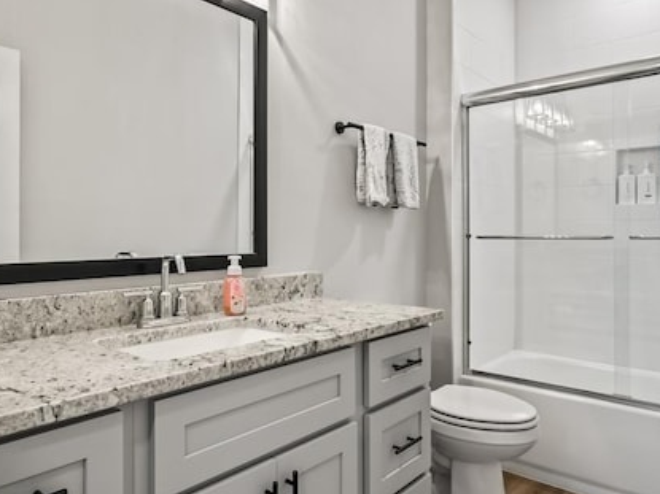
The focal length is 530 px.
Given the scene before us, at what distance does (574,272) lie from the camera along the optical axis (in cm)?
274

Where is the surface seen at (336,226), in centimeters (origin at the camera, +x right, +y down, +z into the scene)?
(3, -8, 210)

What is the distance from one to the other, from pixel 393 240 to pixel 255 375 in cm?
136

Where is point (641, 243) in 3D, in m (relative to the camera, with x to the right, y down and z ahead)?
(1.58, -0.02, 2.52)

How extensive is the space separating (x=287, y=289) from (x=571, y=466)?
1.46 m

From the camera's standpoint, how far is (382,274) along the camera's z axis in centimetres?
231

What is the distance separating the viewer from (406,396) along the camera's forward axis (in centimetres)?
154

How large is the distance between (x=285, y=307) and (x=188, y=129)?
641 mm

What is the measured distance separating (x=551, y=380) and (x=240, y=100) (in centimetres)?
203

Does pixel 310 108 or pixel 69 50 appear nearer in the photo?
pixel 69 50

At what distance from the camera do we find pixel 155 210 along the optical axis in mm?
1581

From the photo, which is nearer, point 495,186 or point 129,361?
point 129,361

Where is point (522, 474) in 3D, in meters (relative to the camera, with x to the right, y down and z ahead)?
(0.88, 1.03, 2.35)

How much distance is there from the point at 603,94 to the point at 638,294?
1049 mm

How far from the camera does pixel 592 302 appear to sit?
2.68m

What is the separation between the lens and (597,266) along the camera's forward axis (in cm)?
265

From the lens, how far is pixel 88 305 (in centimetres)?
139

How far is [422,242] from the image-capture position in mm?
2551

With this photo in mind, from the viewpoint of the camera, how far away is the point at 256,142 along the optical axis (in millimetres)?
1791

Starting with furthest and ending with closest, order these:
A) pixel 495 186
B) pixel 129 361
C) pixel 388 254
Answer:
pixel 495 186, pixel 388 254, pixel 129 361

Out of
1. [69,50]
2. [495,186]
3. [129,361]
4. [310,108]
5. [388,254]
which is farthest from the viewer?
[495,186]

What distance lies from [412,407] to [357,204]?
3.00 ft

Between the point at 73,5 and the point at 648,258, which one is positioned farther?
the point at 648,258
